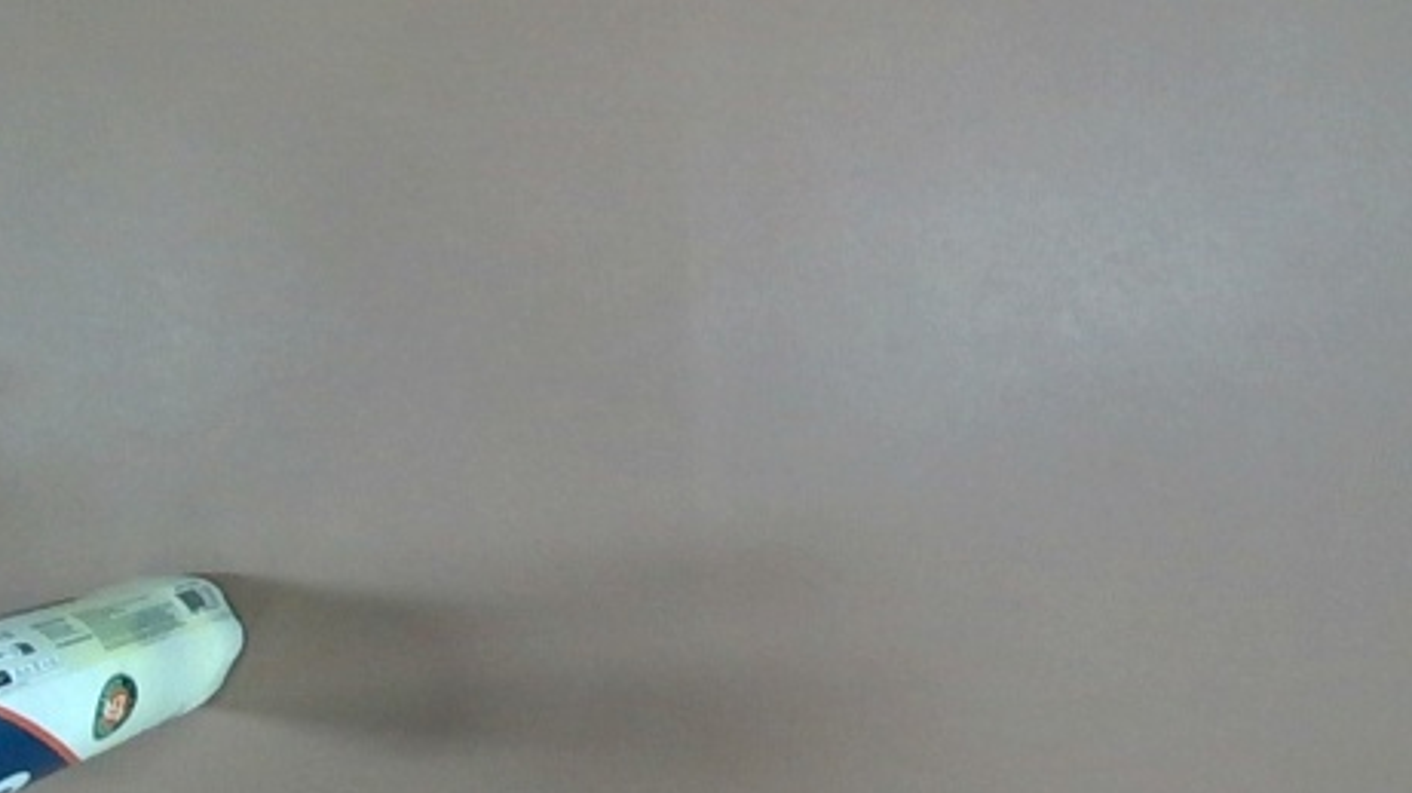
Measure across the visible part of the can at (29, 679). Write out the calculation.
Actual size ≈ 6.7 cm
Opposite edges: (14, 616), (52, 774)
Size in pixels = √((52 − 14)² + (774 − 616)²) = 163 px
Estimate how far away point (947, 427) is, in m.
0.624
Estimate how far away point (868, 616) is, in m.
0.630
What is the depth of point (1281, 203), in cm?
61.2
